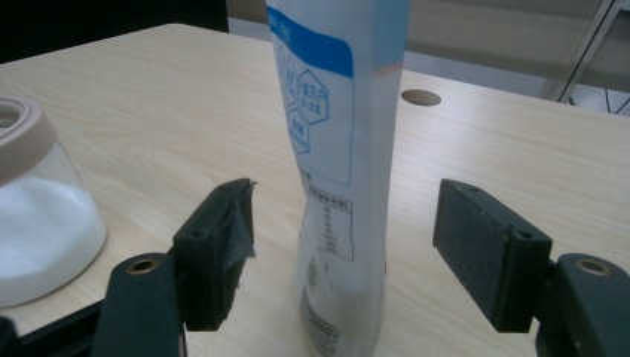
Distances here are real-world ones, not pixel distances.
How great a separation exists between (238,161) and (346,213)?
0.724 ft

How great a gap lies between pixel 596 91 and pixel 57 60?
58.13 inches

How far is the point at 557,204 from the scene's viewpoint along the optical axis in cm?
25.8

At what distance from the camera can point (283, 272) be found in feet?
0.659

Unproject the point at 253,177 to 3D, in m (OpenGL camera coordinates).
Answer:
(-0.052, 0.000, -0.274)

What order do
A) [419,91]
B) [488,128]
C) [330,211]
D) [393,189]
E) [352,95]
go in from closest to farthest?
[352,95] → [330,211] → [393,189] → [488,128] → [419,91]

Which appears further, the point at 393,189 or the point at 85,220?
the point at 393,189

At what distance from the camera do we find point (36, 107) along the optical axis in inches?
6.67

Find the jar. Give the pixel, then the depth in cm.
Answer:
(37,216), 16.6 cm

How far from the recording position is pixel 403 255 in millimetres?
213

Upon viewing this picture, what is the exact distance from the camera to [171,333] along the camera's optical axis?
0.049 metres

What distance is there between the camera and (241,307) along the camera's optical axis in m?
0.182

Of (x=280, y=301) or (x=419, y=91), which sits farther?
(x=419, y=91)

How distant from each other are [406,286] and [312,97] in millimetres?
159

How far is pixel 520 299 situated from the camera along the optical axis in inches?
2.82

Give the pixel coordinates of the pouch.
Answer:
(342, 149)

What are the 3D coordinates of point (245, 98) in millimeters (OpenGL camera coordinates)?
(-83, 96, -392)

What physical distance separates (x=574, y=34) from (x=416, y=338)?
48.90 inches

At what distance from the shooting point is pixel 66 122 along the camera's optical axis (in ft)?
1.115
